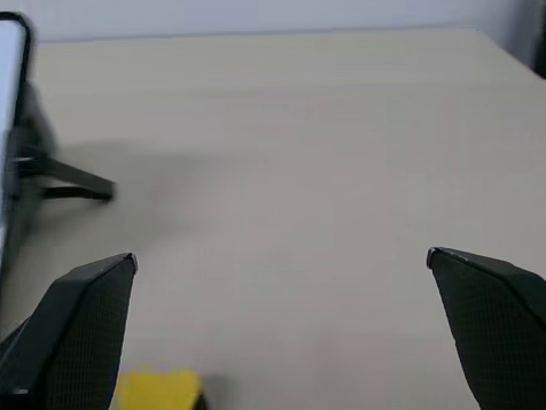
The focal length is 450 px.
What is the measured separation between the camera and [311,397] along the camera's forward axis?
0.182 m

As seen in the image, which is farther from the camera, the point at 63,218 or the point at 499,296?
the point at 63,218

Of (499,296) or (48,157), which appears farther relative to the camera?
(48,157)

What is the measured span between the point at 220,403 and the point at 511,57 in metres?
0.499

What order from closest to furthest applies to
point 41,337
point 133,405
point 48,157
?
point 41,337
point 133,405
point 48,157

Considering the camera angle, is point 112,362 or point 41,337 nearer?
point 41,337

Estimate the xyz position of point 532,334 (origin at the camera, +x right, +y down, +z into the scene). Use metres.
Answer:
(0.040, 0.020, 0.071)

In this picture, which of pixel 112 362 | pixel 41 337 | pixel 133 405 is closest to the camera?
pixel 41 337

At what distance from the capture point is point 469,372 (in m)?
0.089

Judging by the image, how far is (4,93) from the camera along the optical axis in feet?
0.668

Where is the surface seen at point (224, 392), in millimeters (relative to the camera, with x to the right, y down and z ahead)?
(-21, 80, 188)

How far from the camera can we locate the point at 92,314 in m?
0.073

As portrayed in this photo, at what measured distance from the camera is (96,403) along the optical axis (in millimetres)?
74

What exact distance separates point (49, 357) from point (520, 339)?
0.072 metres

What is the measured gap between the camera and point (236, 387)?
0.623 feet

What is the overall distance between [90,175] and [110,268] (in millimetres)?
203

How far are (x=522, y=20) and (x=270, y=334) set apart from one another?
0.565 m

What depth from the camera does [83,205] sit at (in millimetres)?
293

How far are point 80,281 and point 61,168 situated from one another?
188 millimetres

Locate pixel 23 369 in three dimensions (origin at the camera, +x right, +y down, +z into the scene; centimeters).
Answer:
(-3.4, 2.2, 5.7)

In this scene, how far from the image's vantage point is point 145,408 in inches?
6.52

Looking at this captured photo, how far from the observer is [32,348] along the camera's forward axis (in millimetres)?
60

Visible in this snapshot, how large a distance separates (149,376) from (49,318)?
124 millimetres
